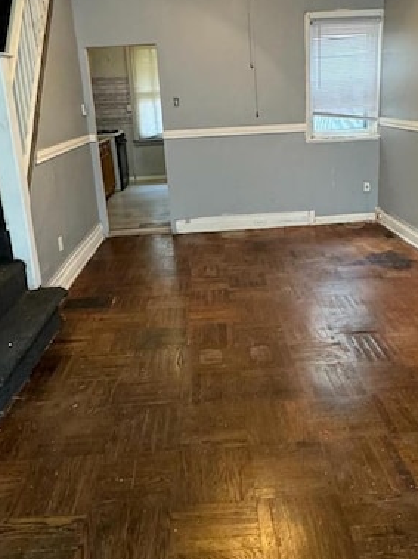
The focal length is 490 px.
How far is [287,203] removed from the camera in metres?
5.03

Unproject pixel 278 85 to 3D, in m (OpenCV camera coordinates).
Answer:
(0.70, -1.94, 4.69)

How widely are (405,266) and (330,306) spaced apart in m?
1.00

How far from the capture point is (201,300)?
336 centimetres

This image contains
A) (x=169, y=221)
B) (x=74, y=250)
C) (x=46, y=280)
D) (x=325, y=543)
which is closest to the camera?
(x=325, y=543)

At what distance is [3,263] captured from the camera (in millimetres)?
3090

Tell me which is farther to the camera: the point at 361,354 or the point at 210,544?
the point at 361,354

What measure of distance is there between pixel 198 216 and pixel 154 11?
1.98 m

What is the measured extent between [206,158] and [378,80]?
6.17ft

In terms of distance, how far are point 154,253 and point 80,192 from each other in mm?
857

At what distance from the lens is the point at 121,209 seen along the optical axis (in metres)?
6.44

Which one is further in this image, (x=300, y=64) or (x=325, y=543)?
(x=300, y=64)

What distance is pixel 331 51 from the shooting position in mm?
4636

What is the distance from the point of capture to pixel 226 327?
2954 mm

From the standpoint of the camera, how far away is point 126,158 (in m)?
8.25

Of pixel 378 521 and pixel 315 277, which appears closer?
pixel 378 521

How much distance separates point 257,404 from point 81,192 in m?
2.98

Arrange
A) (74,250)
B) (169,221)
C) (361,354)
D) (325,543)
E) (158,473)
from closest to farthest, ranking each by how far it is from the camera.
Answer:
(325,543)
(158,473)
(361,354)
(74,250)
(169,221)

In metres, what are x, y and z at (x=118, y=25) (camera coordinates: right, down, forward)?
(-0.84, -2.40, 4.51)

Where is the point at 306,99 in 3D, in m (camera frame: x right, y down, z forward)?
(0.98, -1.81, 4.74)

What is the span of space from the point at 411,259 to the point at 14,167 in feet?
9.81

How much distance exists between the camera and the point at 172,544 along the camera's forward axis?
159 centimetres

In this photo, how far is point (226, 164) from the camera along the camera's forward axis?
4.91 metres
